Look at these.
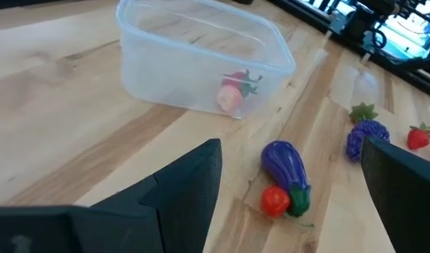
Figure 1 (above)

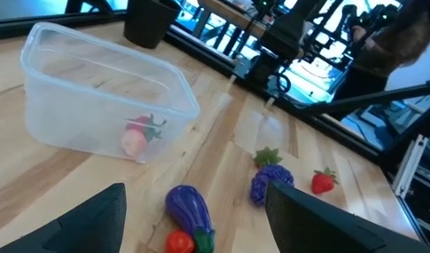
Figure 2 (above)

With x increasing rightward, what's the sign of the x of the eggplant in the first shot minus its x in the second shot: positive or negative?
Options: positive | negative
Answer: positive
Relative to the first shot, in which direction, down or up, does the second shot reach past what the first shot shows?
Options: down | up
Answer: up
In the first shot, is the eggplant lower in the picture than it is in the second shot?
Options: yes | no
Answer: no
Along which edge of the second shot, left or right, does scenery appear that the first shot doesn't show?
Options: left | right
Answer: right
